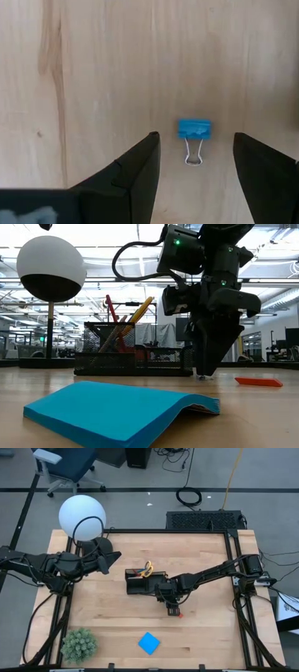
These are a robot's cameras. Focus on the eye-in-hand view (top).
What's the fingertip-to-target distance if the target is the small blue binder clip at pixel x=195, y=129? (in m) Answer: approximately 0.007 meters
